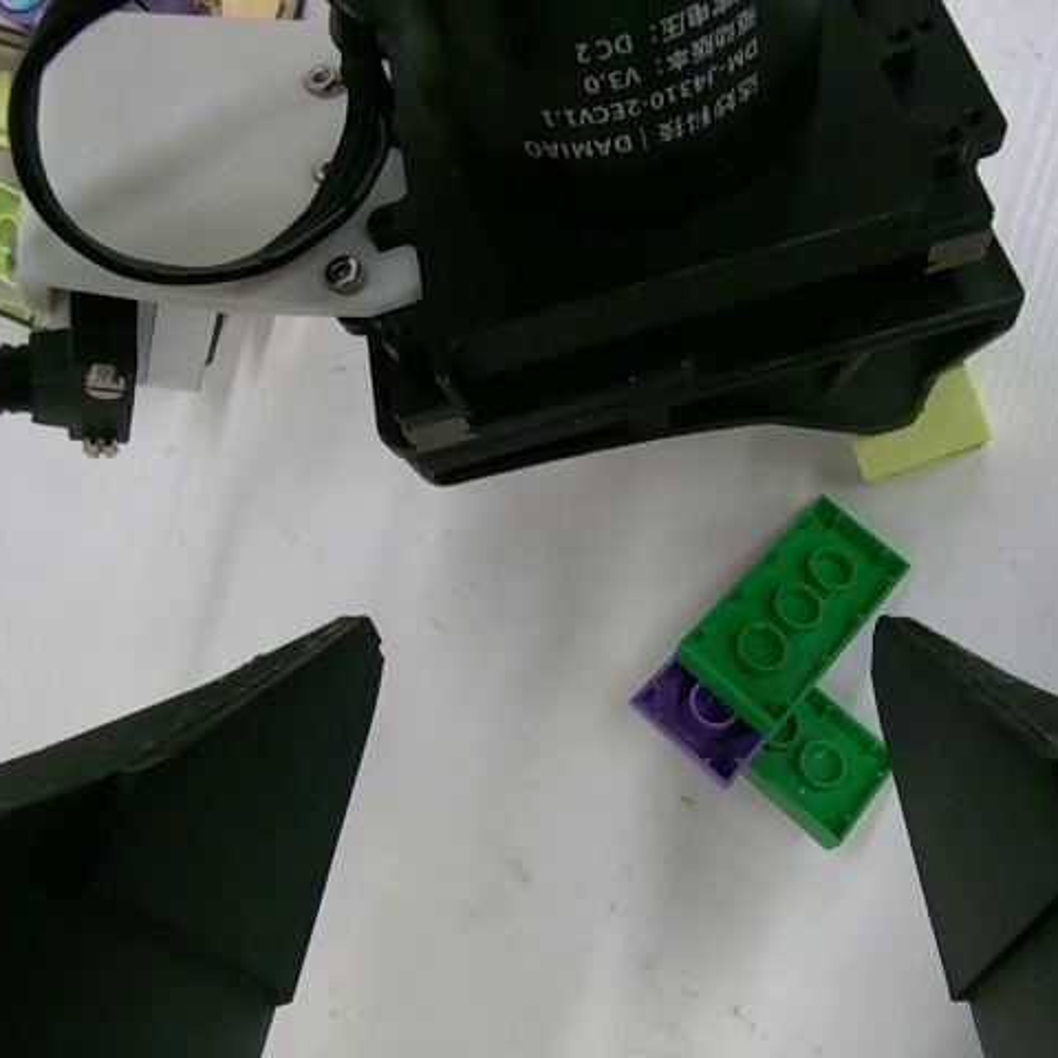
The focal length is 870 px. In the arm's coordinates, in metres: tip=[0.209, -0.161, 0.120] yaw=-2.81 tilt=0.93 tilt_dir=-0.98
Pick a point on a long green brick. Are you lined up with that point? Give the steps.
Long green brick: at (774, 633)
Going straight down, the gripper lands at: (725, 603)
Error right in the picture: about 0.013 m
Error up in the picture: about -0.008 m
Picture right, in the arm's axes = (cos(yaw), sin(yaw)) = (cos(-2.81), sin(-2.81)) = (-0.946, -0.326)
Picture up, in the arm's axes = (-sin(yaw), cos(yaw)) = (0.326, -0.946)
Move = error right * picture right + error up * picture up = 0.013 * (-0.946, -0.326) + (-0.008) * (0.326, -0.946) = (-0.015, 0.003) m
Target = tip + move = (0.209, -0.161) + (-0.015, 0.003) = (0.194, -0.158) m
Distance to move = sqrt((-0.015)^2 + 0.003^2) = 0.015 m
Lined up (within 0.02 m)? 0.015 < 0.02, so yes
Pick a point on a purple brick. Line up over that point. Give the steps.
Purple brick: at (677, 704)
Going straight down, the gripper lands at: (725, 603)
Error right in the picture: about -0.010 m
Error up in the picture: about -0.025 m
Picture right, in the arm's axes = (cos(yaw), sin(yaw)) = (cos(-2.81), sin(-2.81)) = (-0.946, -0.326)
Picture up, in the arm's axes = (-sin(yaw), cos(yaw)) = (0.326, -0.946)
Move = error right * picture right + error up * picture up = -0.010 * (-0.946, -0.326) + (-0.025) * (0.326, -0.946) = (0.001, 0.027) m
Target = tip + move = (0.209, -0.161) + (0.001, 0.027) = (0.210, -0.134) m
Distance to move = sqrt(0.001^2 + 0.027^2) = 0.027 m
Already lined up (within 0.02 m)? 0.027 >= 0.02, so no
